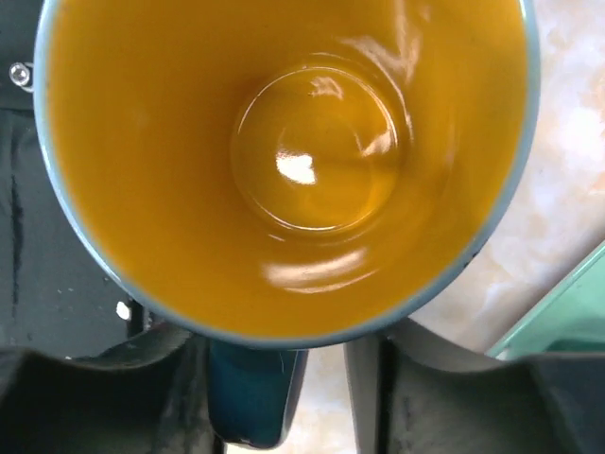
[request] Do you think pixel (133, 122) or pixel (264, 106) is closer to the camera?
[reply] pixel (133, 122)
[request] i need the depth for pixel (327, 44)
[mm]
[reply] approx. 124 millimeters
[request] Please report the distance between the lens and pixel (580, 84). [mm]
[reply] approx. 158 millimeters
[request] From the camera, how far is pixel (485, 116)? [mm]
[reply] approx. 72 millimeters
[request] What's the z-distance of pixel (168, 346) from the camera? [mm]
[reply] approx. 77 millimeters
